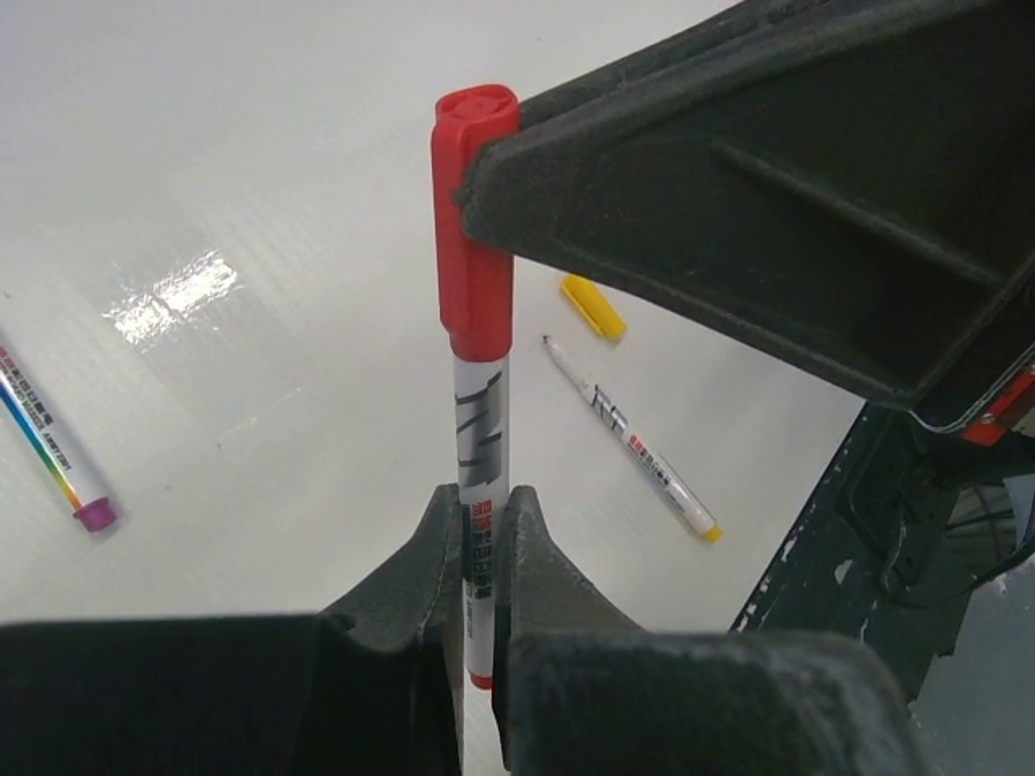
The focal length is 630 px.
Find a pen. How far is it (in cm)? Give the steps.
Position in the image: (688, 505)
Edge pixels: (549, 336), (715, 539)
Size in the image = sqrt((715 - 549)^2 + (539 - 336)^2) = 262 px
Real size: about 12.8 cm
Distance from the camera = focal length * real size / size in the image = 630 * 12.8 / 262 = 30.8 cm
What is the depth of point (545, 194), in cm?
8.6
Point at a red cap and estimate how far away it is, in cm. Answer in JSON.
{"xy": [479, 113], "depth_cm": 8.4}
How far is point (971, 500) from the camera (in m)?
0.403
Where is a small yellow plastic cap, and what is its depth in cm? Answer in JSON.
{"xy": [584, 295], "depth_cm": 31.2}
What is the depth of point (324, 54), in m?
0.290
